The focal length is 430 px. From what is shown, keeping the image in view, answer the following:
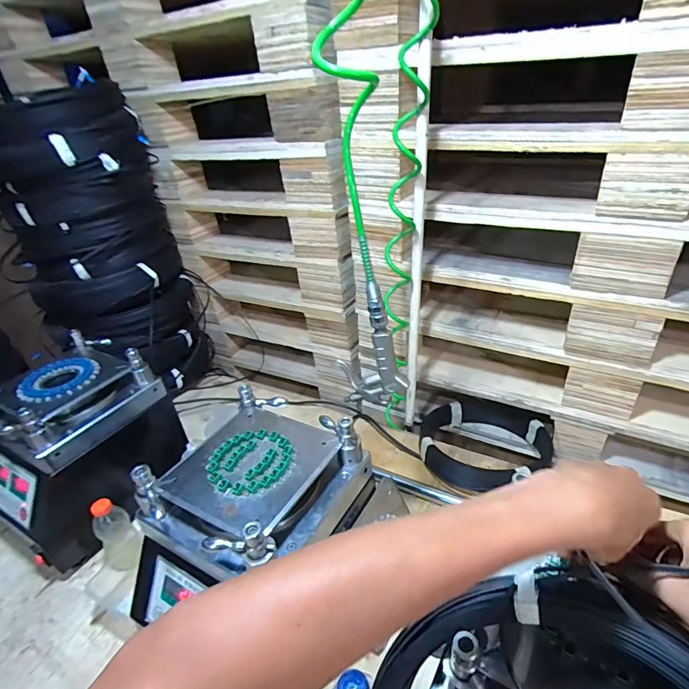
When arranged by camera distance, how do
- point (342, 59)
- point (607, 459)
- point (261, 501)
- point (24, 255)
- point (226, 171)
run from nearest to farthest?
point (261, 501)
point (342, 59)
point (607, 459)
point (24, 255)
point (226, 171)

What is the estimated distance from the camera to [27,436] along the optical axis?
65.0cm

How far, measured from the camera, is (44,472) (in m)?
0.671

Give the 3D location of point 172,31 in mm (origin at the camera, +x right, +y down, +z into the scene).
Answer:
(-357, -656, 942)

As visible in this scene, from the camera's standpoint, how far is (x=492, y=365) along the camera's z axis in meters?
0.985

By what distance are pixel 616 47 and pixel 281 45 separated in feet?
1.864

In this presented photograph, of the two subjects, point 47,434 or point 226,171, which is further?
point 226,171

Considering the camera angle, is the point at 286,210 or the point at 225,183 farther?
the point at 225,183

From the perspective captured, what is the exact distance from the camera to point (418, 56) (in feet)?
2.084

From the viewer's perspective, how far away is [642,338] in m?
0.683

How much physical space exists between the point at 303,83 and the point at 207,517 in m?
0.768

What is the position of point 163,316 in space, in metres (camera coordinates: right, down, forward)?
(-0.442, -0.066, 1.086)

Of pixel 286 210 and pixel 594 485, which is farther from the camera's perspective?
pixel 286 210

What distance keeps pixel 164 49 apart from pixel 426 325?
0.882 m

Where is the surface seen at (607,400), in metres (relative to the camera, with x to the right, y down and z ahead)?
(0.494, 0.107, 0.763)

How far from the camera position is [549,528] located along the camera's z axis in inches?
9.66

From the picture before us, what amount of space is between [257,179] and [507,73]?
2.334 feet

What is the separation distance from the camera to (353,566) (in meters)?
0.223

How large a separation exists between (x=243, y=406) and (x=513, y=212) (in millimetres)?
542

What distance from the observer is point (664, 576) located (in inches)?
10.96

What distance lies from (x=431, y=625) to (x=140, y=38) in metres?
1.258

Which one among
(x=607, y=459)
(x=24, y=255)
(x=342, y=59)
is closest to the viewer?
(x=342, y=59)

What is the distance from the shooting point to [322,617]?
0.204 metres
